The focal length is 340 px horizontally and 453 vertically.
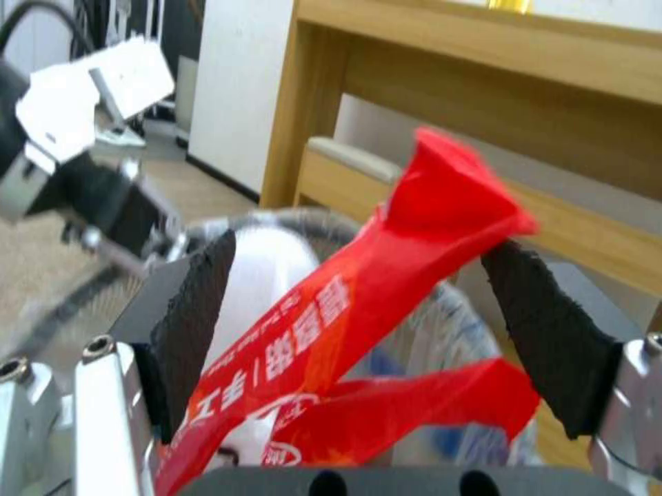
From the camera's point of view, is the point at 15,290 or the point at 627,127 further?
the point at 627,127

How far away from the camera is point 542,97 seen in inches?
46.63

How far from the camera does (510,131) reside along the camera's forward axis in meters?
1.258

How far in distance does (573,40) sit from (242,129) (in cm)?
173.6

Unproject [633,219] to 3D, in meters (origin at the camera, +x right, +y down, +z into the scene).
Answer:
(0.973, -0.071, 1.083)

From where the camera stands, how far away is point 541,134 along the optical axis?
120.2 cm

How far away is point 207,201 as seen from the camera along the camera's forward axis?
5.973ft

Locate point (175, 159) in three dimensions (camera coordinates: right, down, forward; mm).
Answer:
(-1110, -475, 2380)

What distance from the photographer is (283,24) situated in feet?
6.132

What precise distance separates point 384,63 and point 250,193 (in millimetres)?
1020

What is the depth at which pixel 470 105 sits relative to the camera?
1322mm

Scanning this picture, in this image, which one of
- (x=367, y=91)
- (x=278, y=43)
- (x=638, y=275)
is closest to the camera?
(x=638, y=275)

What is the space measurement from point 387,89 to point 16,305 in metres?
1.365

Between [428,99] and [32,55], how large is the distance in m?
2.336

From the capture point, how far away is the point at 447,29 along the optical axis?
956mm

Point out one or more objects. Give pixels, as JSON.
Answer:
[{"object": "wrapper", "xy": [358, 323]}]

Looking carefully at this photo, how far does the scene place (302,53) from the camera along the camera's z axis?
49.95 inches

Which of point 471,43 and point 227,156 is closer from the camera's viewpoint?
point 471,43
